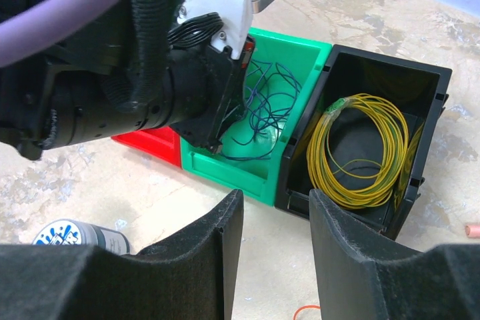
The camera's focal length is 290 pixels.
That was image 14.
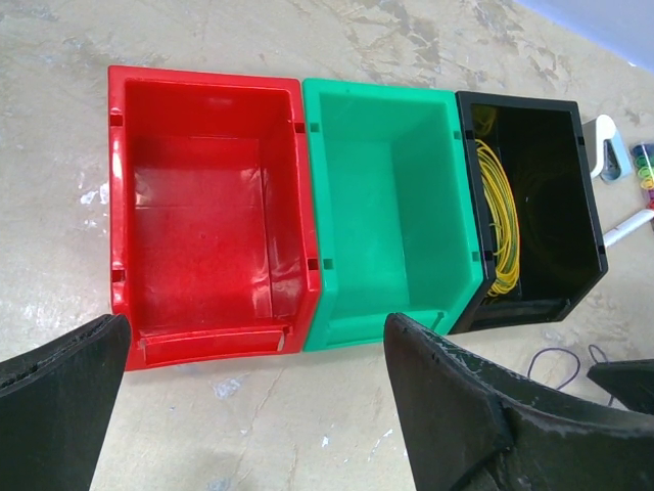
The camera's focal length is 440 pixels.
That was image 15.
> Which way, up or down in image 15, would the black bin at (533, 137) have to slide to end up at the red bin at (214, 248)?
down
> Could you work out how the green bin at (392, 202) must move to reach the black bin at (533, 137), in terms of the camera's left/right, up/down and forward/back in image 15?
right by 0.126 m, up by 0.057 m, forward by 0.003 m
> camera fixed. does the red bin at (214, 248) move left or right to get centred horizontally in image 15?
right
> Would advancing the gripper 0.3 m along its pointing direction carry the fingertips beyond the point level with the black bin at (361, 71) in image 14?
yes
